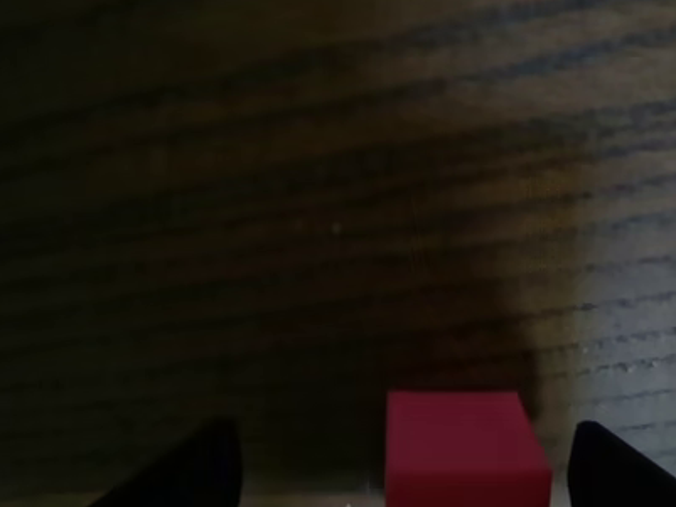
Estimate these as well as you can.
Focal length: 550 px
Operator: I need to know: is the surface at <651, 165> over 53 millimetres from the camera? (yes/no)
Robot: yes
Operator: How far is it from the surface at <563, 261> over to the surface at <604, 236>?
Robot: 10 millimetres
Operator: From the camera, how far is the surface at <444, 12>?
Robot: 92 millimetres
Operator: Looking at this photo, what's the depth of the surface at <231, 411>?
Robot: 111 millimetres
